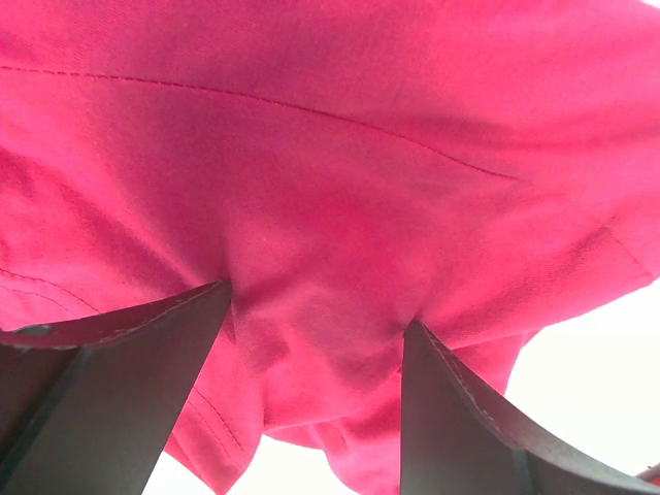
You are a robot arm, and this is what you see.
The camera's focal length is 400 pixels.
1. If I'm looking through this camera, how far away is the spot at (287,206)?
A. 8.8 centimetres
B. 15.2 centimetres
B
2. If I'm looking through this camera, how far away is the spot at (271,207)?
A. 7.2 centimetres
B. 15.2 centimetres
B
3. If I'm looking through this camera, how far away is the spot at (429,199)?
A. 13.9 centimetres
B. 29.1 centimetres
A
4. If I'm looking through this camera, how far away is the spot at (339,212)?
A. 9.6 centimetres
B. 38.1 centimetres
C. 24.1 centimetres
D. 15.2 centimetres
D
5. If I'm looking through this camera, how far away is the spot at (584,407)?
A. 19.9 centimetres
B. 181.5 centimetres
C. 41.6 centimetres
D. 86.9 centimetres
A
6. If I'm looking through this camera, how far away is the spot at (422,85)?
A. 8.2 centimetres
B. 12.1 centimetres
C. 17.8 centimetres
B
